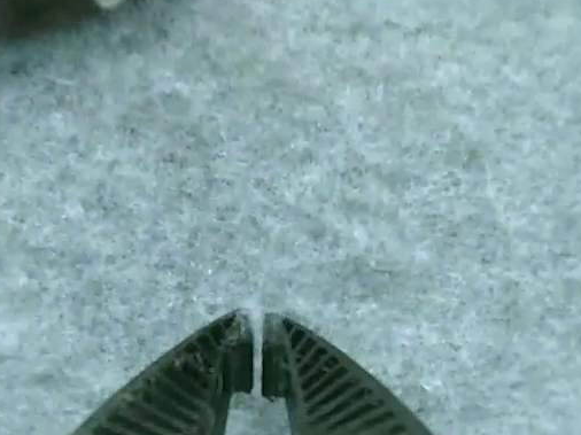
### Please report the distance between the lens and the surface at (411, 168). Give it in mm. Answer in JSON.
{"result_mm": 141}

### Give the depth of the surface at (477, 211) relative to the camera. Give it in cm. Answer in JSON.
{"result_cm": 13.8}

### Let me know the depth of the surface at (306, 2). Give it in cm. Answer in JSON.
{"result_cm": 15.1}

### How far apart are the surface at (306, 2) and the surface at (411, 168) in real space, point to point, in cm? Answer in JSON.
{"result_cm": 5.7}

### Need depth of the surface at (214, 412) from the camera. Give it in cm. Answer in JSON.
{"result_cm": 9.4}

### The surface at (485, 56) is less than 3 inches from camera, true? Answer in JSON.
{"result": false}

